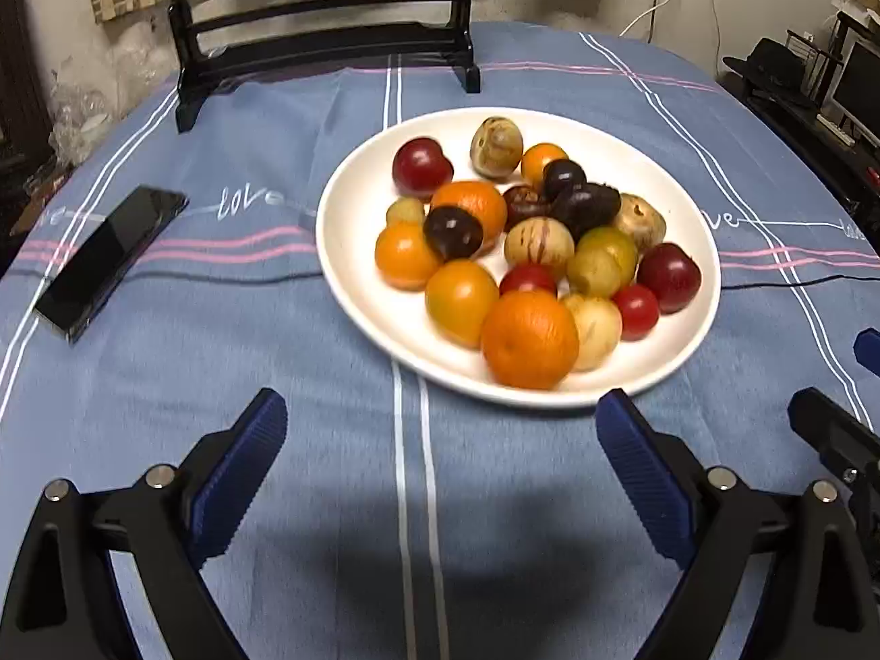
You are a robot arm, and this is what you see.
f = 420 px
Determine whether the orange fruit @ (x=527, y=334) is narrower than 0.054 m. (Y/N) Y
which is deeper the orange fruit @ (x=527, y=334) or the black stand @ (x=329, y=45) black stand
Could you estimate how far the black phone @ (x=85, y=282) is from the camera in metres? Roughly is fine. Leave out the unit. 0.23
